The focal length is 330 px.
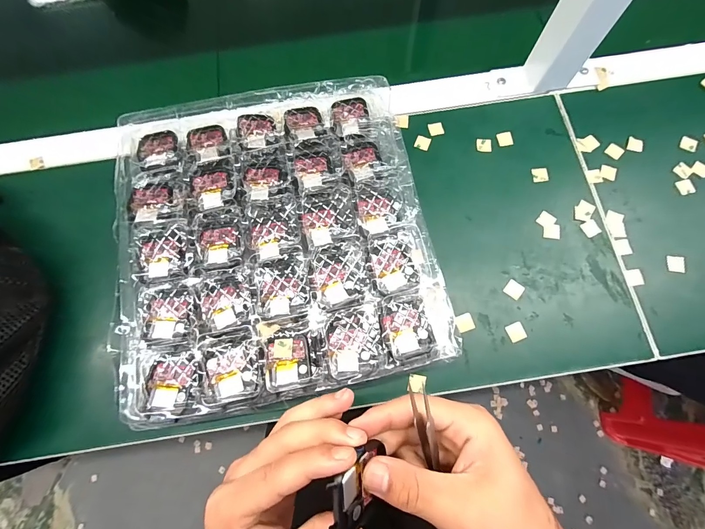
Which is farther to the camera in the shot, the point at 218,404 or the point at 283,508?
the point at 218,404

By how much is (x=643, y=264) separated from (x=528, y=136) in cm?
17.4

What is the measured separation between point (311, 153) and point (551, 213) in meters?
0.251

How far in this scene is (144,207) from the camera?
302 millimetres

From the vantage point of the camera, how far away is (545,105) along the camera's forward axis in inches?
14.74

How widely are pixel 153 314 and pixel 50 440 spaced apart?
0.159 meters

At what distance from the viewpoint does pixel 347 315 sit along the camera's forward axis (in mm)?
268

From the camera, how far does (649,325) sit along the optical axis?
30.8cm

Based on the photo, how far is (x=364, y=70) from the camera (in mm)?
517

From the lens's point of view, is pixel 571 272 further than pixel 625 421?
No

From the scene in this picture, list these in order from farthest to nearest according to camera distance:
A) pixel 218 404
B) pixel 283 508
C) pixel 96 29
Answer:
pixel 96 29 > pixel 218 404 > pixel 283 508

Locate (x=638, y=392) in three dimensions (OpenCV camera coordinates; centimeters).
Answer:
(75.0, 33.5, 86.0)

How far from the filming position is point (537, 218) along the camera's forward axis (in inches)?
13.31

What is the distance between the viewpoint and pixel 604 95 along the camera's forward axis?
0.377m

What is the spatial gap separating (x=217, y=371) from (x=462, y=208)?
0.913ft

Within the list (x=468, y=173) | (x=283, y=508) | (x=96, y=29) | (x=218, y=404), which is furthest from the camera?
(x=96, y=29)

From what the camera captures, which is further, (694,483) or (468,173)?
(694,483)

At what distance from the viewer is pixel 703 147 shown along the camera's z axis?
0.354 meters

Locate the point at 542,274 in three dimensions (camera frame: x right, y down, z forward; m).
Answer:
(0.187, 0.010, 0.324)

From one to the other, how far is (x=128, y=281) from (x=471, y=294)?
0.307m

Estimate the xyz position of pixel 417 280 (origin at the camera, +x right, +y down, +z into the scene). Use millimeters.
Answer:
(55, 13, 277)

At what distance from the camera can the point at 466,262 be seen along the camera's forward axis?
1.080ft

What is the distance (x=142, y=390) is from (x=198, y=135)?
238 millimetres
